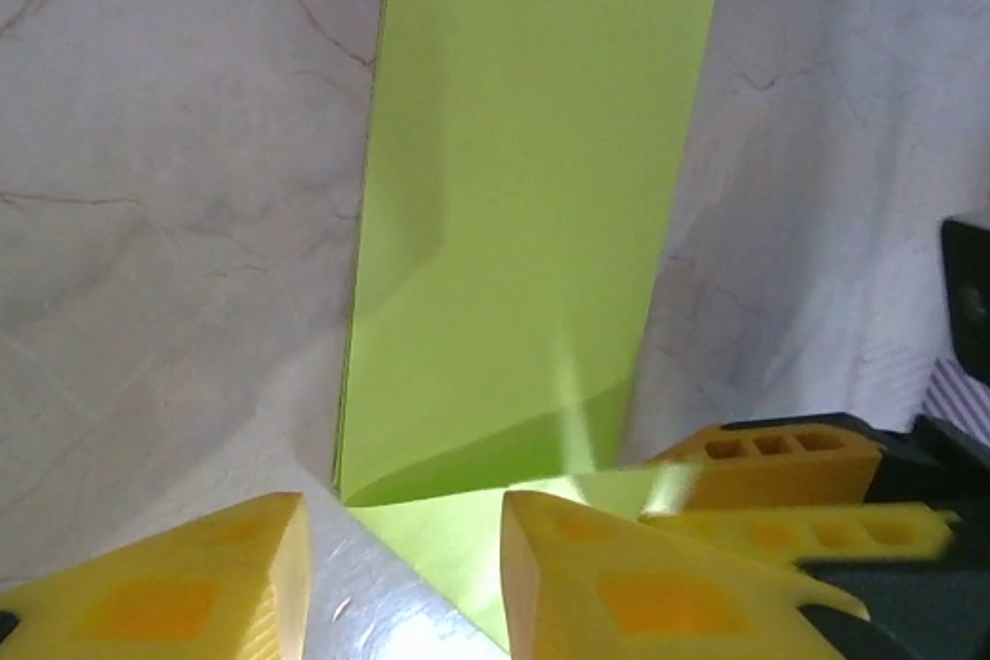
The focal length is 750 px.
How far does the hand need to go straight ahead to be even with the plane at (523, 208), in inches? 2.5
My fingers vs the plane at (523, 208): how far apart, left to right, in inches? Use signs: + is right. 0.9
